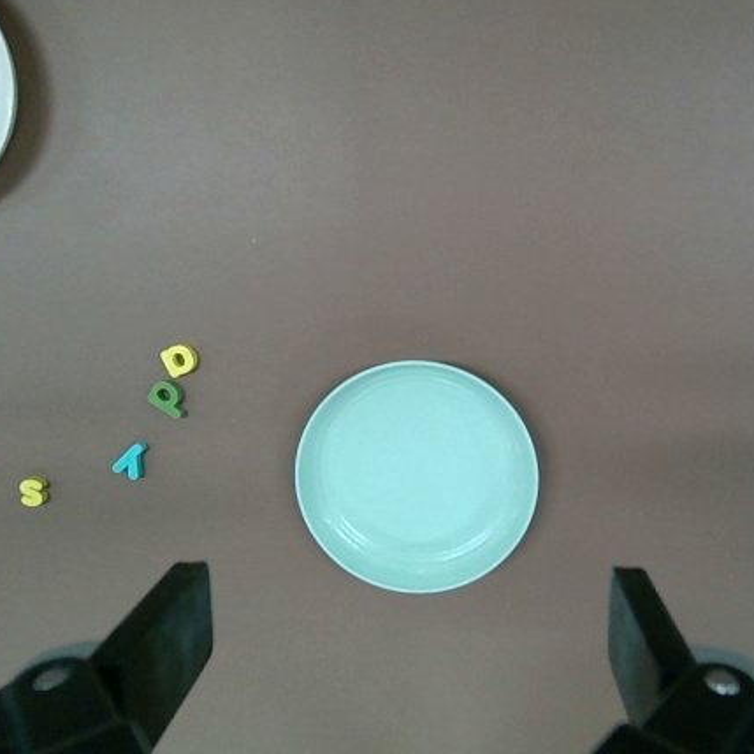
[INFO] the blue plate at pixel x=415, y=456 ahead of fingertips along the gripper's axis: 0.40 metres
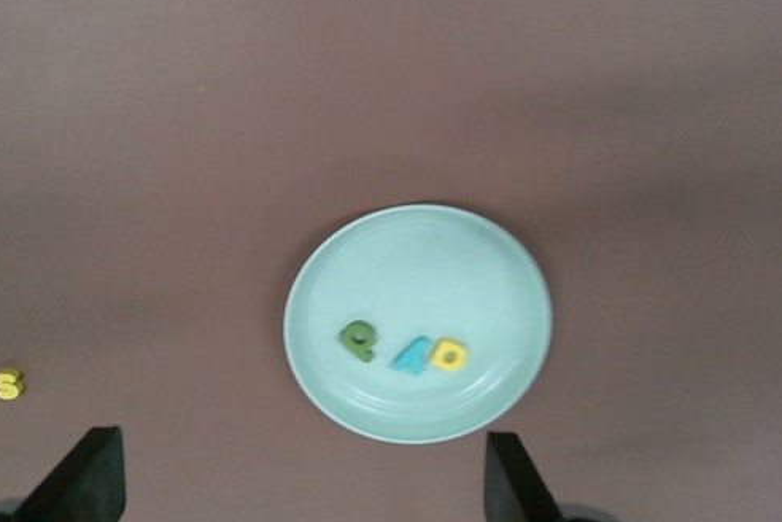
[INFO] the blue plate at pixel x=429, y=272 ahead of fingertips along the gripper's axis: 0.30 metres
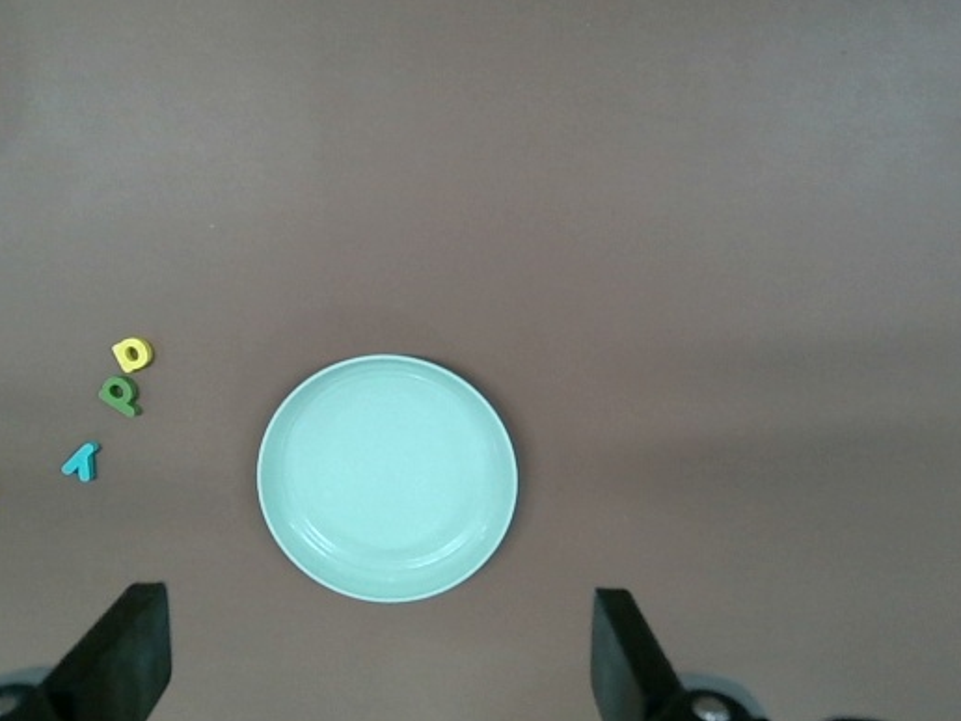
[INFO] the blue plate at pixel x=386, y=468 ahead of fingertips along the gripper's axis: 0.40 metres
